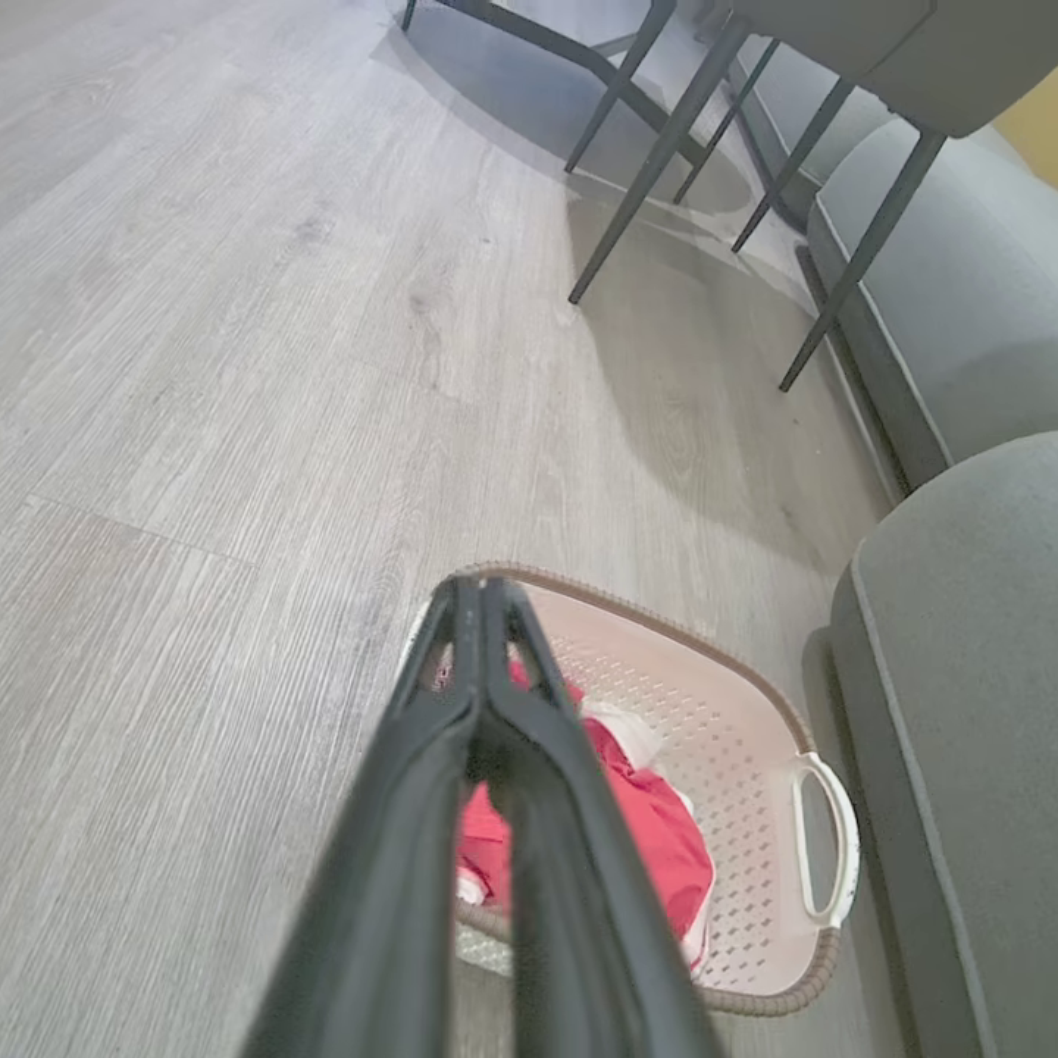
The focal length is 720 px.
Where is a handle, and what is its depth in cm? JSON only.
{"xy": [813, 766], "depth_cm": 47.4}
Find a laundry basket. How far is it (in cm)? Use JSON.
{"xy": [642, 666], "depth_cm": 52.3}
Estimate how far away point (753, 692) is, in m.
0.514
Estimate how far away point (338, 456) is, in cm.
70.4
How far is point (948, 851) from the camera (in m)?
0.507
